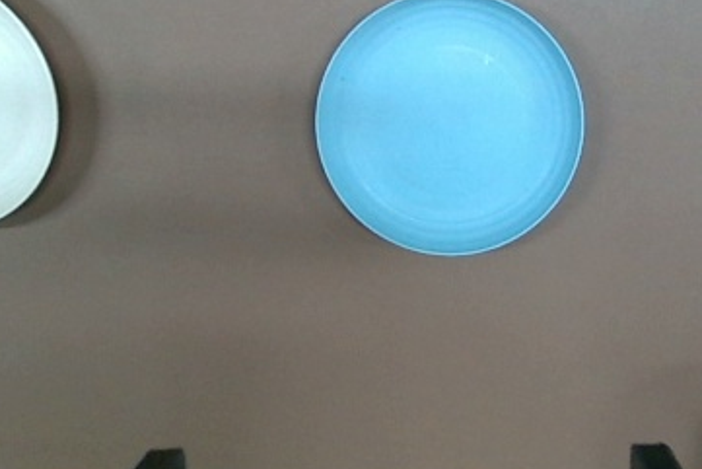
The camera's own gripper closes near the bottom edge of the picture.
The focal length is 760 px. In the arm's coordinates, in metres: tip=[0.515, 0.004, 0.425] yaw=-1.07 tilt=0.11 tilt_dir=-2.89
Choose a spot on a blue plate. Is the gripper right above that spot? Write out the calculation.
Blue plate: pixel (450, 123)
Going straight down, the gripper lands at: (457, 136)
Error right in the image: about -0.005 m
Error up in the image: about 0.010 m
Image right, in the arm's axes = (cos(yaw), sin(yaw)) = (cos(-1.07), sin(-1.07)) = (0.480, -0.877)
Image up, in the arm's axes = (-sin(yaw), cos(yaw)) = (0.877, 0.480)
Move = error right * image right + error up * image up = -0.005 * (0.480, -0.877) + 0.010 * (0.877, 0.480) = (0.006, 0.009) m
Target = tip + move = (0.515, 0.004) + (0.006, 0.009) = (0.521, 0.013) m
Distance to move = sqrt(0.006^2 + 0.009^2) = 0.011 m
Lined up (within 0.02 m)? 0.011 < 0.02, so yes
